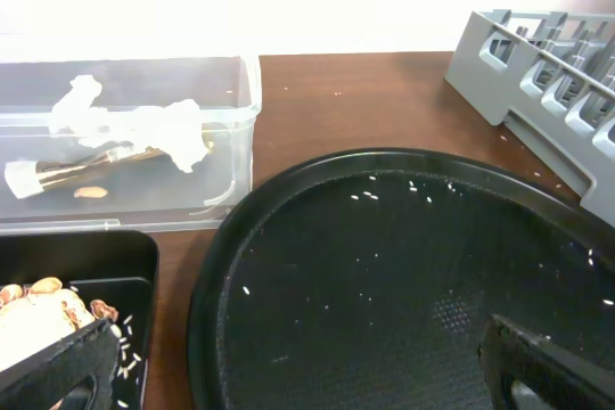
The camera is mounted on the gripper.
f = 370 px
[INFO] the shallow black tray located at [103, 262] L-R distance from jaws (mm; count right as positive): -139
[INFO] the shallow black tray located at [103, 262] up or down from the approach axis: down
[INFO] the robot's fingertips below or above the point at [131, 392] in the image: above
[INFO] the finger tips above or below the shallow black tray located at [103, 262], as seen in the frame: below
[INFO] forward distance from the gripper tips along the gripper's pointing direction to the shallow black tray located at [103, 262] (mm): 142
